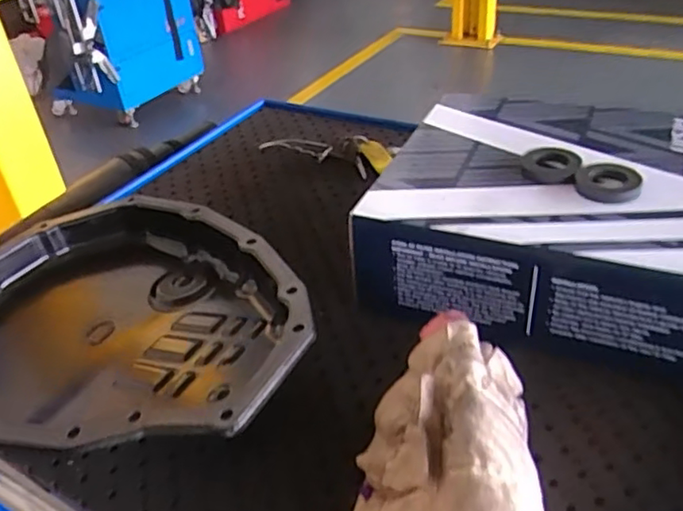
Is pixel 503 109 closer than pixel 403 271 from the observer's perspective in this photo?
No

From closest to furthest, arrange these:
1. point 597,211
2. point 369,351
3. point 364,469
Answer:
point 364,469 → point 597,211 → point 369,351

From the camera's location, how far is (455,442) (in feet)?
0.91

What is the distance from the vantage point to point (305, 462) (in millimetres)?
341

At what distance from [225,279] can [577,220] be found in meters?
0.24

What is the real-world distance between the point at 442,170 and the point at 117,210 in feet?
0.87

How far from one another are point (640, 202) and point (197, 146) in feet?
1.49

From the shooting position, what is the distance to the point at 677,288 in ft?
1.04

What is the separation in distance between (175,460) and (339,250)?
0.21 meters

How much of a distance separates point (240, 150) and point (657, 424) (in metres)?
0.46

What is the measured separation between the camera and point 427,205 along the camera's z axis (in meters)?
0.39

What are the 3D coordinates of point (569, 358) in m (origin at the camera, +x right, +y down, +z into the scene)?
(0.135, 0.061, 0.371)

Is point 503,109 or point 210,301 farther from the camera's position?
point 503,109

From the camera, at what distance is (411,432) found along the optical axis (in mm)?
319

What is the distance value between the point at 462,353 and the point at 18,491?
0.39m

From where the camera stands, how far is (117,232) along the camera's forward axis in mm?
513

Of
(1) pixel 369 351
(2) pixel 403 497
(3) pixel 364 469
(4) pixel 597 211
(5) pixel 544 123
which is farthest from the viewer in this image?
(5) pixel 544 123

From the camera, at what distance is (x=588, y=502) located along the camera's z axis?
0.999ft

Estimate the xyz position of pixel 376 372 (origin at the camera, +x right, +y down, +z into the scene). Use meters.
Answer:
(0.022, 0.072, 0.386)

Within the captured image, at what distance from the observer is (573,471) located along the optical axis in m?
0.32

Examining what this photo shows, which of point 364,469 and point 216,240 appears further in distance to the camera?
point 216,240

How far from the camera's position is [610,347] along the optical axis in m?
0.36

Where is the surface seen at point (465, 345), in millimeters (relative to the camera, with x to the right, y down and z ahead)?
(62, 45, 310)
